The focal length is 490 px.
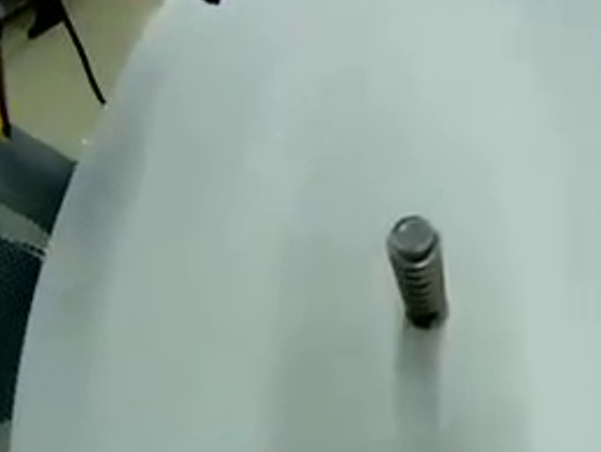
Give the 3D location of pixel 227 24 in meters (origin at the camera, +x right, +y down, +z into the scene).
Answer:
(-0.060, -0.143, 0.330)

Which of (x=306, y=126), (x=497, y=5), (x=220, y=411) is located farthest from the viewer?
(x=497, y=5)

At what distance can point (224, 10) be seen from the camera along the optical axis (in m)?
0.343

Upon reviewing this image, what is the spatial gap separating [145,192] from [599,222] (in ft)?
0.732

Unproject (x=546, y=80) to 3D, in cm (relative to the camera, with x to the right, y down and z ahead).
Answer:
(12.1, -8.0, 22.4)

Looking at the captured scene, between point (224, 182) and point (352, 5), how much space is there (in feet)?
0.495

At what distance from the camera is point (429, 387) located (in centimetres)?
16.1

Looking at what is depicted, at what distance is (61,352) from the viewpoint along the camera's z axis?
22.2cm

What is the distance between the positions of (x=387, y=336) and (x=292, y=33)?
0.209m

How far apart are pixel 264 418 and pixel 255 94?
0.175 metres

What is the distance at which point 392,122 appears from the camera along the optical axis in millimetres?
233

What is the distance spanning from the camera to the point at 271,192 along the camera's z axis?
0.753 feet

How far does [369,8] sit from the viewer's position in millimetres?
295

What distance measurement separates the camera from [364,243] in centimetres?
20.0

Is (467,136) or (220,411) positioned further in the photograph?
(467,136)

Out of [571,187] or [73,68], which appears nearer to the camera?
[571,187]

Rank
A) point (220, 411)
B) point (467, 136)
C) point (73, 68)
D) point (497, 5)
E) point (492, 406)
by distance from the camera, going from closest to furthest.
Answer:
point (492, 406) → point (220, 411) → point (467, 136) → point (497, 5) → point (73, 68)

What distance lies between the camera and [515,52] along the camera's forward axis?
0.240 meters

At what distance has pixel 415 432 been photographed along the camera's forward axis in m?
0.154

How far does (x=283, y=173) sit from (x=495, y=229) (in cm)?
10.2

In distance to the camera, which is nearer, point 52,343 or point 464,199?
point 464,199

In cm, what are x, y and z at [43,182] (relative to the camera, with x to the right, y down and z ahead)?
(-17.2, -3.4, 29.1)

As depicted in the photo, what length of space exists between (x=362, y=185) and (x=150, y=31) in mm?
254
